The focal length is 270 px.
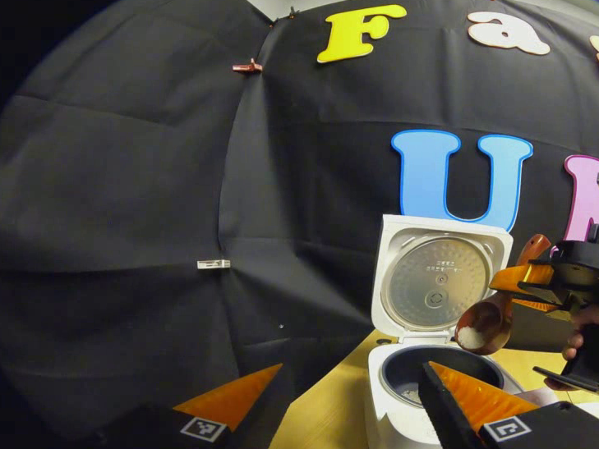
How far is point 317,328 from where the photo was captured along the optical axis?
2.589ft

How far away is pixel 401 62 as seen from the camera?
54.9 centimetres

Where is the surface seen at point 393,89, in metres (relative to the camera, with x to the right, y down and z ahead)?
(0.217, -0.409, 0.569)

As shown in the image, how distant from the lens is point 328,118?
2.214 ft

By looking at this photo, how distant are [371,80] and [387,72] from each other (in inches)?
1.96

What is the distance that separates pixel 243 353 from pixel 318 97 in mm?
891

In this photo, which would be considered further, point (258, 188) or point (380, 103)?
point (258, 188)

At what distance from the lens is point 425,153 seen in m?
0.55

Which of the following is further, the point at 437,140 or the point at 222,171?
the point at 222,171

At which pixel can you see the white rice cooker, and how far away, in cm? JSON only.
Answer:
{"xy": [398, 441], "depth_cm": 15.4}

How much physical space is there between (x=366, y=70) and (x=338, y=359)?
3.356 ft

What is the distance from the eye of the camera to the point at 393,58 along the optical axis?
1.837 ft

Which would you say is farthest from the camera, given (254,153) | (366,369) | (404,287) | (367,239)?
(254,153)

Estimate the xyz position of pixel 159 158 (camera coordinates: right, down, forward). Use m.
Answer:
(-0.350, -0.189, 0.565)

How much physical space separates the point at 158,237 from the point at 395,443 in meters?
0.63

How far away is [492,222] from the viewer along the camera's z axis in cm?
47.7

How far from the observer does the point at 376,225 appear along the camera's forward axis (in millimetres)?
648

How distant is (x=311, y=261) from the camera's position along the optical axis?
78.4 centimetres
